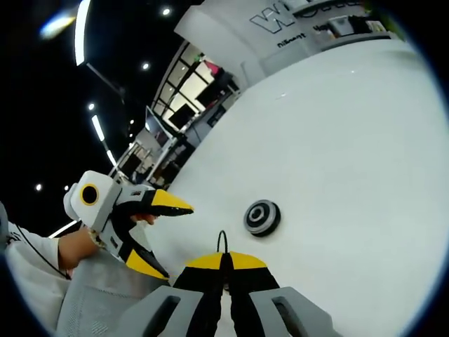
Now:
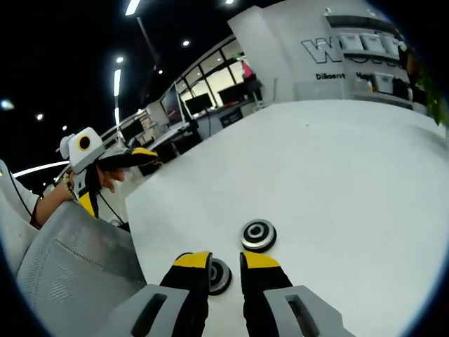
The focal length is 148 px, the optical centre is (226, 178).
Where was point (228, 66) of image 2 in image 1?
[194, 71]
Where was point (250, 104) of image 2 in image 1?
[229, 98]
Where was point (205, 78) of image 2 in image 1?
[178, 91]
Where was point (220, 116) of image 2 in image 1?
[206, 119]
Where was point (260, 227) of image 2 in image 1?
[260, 208]
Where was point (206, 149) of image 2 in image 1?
[201, 155]
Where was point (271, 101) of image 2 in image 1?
[246, 86]
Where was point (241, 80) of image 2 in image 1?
[212, 78]
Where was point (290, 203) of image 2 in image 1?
[285, 174]
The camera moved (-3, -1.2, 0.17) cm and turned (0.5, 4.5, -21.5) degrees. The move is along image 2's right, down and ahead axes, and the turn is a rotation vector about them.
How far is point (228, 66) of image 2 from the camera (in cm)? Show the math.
In image 1: (194, 71)
Lens distortion: too large to triangulate
Estimated depth ≈ 266.4 cm
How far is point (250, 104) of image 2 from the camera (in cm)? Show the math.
In image 1: (229, 98)
Lens distortion: too large to triangulate
Estimated depth ≈ 212.0 cm
